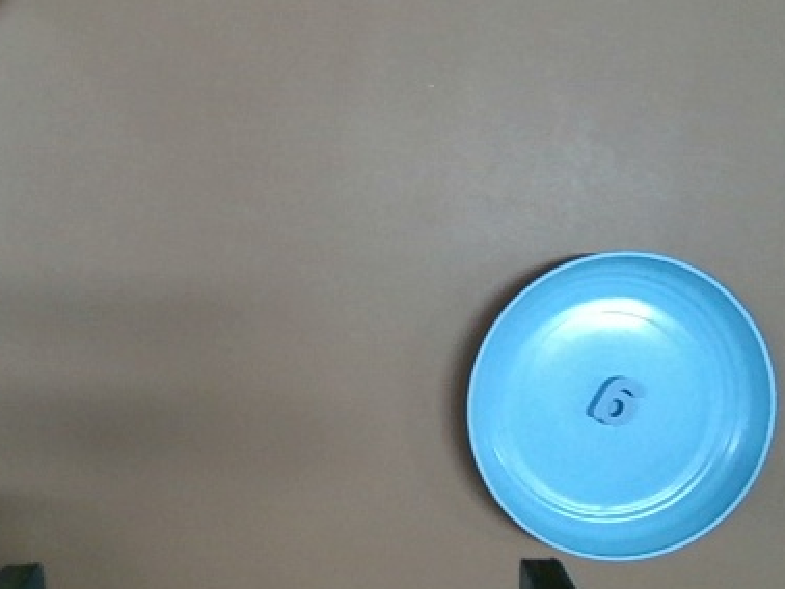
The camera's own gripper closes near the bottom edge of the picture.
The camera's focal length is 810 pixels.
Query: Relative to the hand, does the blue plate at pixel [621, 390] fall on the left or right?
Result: Right!
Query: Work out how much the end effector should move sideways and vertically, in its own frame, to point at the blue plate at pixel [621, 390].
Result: 7.8 inches to the right; 2.1 inches down
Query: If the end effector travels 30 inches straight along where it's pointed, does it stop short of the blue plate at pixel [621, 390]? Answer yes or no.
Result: No
